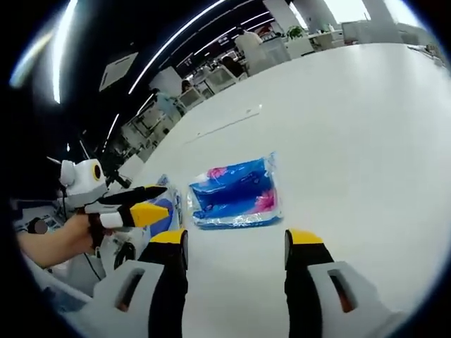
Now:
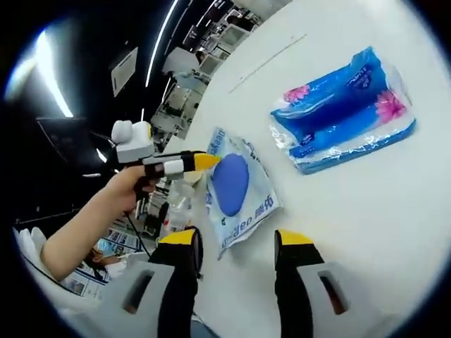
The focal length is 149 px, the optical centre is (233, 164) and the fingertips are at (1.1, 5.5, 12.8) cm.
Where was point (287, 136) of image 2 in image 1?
[195, 203]
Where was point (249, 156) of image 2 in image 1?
[174, 206]
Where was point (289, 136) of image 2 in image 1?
[196, 203]
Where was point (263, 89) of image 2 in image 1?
[205, 155]
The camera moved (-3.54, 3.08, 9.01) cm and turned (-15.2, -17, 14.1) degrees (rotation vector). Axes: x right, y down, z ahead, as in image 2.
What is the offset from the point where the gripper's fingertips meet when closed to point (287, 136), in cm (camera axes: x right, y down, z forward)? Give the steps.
Same point in image 1: (195, 203)
Lens distortion: too large to triangulate
Depth by eye ≈ 13.8 cm
Right of the camera ≈ 5.4 cm
Down from the camera ≈ -2.7 cm
Offset = (right, down, depth) - fingertips = (5.4, -2.7, 13.8) - (1.1, 5.5, 12.8) = (4.3, -8.2, 1.0) cm
Between the fingers? no
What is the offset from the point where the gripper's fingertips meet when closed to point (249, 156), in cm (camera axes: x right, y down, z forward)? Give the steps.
Same point in image 1: (174, 206)
Lens distortion: too large to triangulate
Depth by eye ≈ 19.1 cm
Right of the camera = (x - centre x) * depth / focal length = (249 - 233) * 19.1 / 149 = 2.1 cm
Down from the camera = (y - centre y) * depth / focal length = (156 - 164) * 19.1 / 149 = -1.0 cm
Offset = (right, down, depth) - fingertips = (2.1, -1.0, 19.1) - (1.1, 5.5, 12.8) = (1.0, -6.5, 6.3) cm
Between the fingers? no
